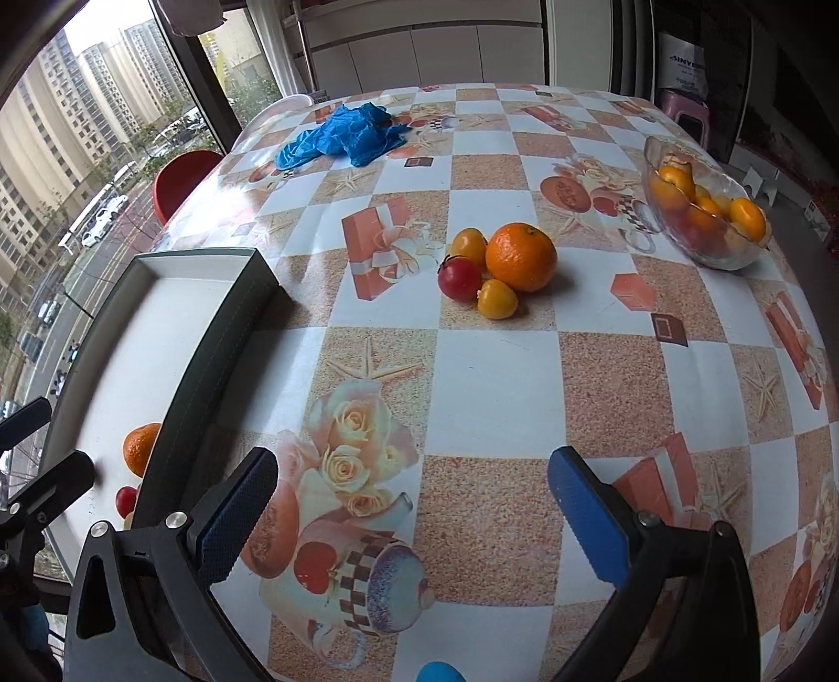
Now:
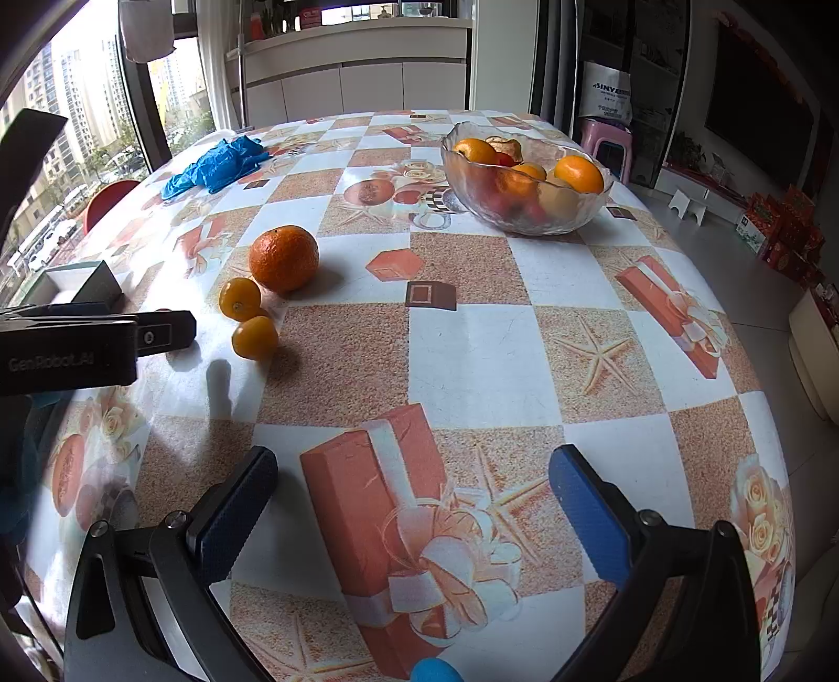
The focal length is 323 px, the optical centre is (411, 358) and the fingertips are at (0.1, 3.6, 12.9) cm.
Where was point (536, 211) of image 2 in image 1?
[721, 247]
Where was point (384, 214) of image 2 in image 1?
[597, 226]
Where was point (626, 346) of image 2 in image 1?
[776, 381]
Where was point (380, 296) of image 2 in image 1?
[636, 328]
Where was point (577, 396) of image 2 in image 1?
[755, 422]
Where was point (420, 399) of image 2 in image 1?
[681, 428]
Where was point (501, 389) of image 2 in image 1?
[720, 417]
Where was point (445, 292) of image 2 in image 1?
[677, 328]
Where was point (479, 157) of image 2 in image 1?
[685, 190]
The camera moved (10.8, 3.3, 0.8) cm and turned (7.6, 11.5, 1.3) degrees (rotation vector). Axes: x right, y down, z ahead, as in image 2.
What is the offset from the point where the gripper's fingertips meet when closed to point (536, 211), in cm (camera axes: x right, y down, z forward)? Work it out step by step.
In image 1: (721, 247)
Lens distortion: too large to triangulate
Estimated depth ≈ 16.9 cm
Right of the camera ≈ 7.5 cm
Down from the camera ≈ -8.8 cm
From the fingertips = (right, down, depth) − fingertips = (7.5, -8.8, 16.9) − (0.1, 3.6, 12.9) = (7.4, -12.4, 4.0) cm
Between the fingers? no
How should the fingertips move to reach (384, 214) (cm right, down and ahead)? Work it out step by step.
In image 1: (597, 226)
Lens distortion: too large to triangulate
Estimated depth ≈ 21.2 cm
Right of the camera ≈ -1.9 cm
Down from the camera ≈ -10.1 cm
From the fingertips = (right, down, depth) − fingertips = (-1.9, -10.1, 21.2) − (0.1, 3.6, 12.9) = (-2.0, -13.7, 8.3) cm
Between the fingers? no
